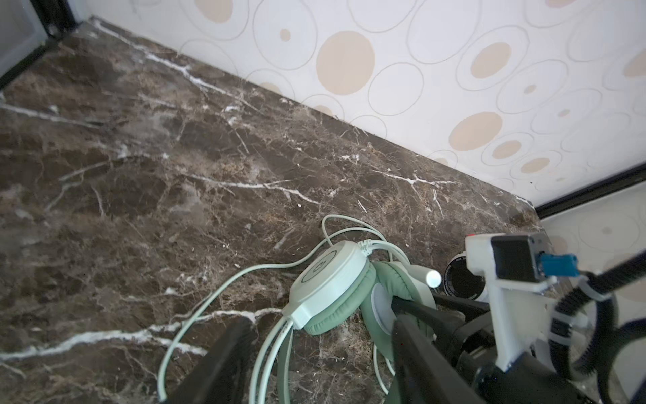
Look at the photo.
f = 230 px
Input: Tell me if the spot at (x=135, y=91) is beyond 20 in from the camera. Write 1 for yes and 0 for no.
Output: 0
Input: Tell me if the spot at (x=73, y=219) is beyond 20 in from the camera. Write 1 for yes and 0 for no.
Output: 0
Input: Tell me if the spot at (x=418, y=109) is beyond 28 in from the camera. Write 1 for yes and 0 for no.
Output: 0
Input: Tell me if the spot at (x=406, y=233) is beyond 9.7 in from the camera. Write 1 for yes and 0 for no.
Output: 1
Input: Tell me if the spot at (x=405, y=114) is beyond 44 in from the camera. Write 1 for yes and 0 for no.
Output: 0
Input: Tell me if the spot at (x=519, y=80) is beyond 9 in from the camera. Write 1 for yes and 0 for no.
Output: 1
